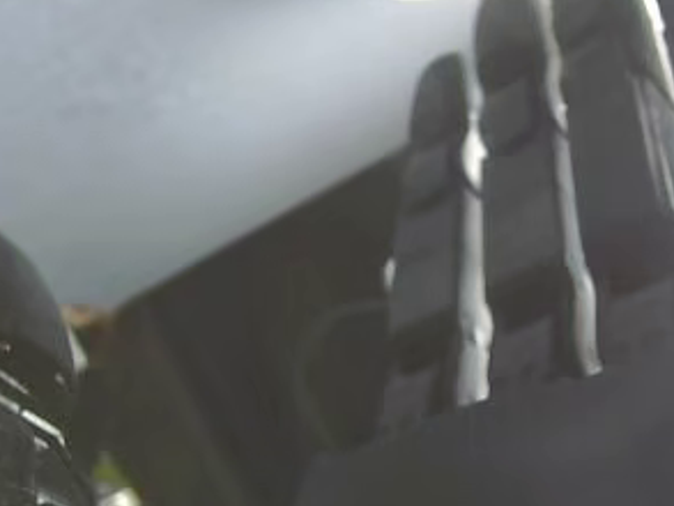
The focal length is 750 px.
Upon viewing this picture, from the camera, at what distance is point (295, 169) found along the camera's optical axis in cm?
76.5

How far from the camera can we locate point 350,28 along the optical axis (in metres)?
0.534

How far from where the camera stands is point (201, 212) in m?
0.722

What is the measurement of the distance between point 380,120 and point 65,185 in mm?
335

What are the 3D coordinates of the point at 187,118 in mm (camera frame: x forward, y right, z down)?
(527, -93, -87)

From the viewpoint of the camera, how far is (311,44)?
0.521 metres

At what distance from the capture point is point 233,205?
762 millimetres

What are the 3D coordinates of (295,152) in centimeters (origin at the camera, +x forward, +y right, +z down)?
(72.3, -3.6, -9.2)

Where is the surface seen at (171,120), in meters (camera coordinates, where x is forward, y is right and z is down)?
(0.516, -0.101, -0.083)

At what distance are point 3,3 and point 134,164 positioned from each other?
0.219 meters

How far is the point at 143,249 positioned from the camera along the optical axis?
2.392ft

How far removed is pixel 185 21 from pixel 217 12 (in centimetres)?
1.9

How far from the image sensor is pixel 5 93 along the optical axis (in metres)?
0.397

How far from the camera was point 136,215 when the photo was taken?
0.639 meters

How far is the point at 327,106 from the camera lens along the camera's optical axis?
653 millimetres
